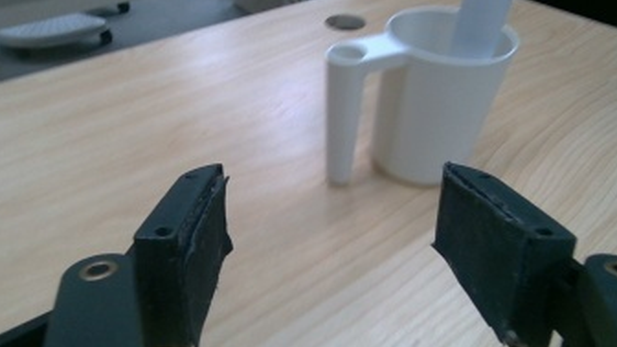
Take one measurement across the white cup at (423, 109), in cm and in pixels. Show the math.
Real size ≈ 11.6 cm
Opposite edges: (423, 8), (423, 184)
Apparent size = 184 - 8 = 176 px
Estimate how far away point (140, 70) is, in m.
0.399
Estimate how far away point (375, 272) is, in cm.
22.7
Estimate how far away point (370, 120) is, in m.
0.333
